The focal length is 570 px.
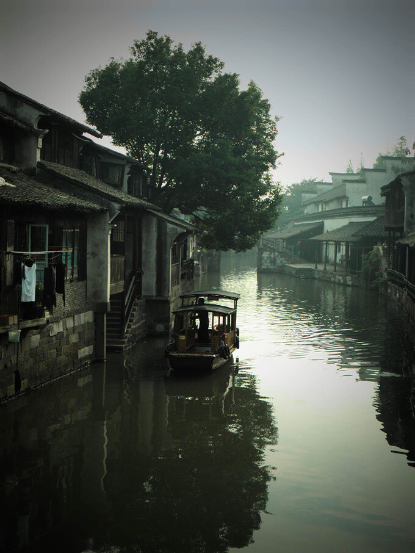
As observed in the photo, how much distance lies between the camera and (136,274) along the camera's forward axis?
24031 millimetres

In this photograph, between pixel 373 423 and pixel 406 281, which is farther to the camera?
pixel 406 281

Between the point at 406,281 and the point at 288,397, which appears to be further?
the point at 406,281

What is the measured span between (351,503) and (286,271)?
51507 millimetres

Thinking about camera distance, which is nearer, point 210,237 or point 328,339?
point 328,339

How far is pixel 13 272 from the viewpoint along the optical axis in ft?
48.0

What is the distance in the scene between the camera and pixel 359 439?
13336 millimetres

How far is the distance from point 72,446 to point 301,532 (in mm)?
5625

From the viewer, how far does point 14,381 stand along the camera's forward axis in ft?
48.2

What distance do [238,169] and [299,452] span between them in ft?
67.3

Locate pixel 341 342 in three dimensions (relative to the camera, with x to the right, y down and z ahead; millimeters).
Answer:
(5797, 2865, 24734)

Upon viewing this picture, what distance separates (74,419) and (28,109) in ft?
31.3

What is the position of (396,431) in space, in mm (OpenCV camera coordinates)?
(4569, 3745, 13781)

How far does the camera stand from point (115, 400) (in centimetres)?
1616

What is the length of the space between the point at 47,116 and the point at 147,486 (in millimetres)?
12385

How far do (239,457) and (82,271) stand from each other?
29.5ft

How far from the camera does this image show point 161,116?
97.6ft

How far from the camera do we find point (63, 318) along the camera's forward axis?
17.1 metres

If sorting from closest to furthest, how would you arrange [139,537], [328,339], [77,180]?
[139,537]
[77,180]
[328,339]

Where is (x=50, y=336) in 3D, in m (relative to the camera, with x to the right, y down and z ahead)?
(-4.51, 1.73, 16.48)

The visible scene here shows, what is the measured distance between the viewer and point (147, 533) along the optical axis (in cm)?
896

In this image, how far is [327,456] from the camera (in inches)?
484

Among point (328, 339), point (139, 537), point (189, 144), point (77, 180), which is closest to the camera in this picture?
point (139, 537)
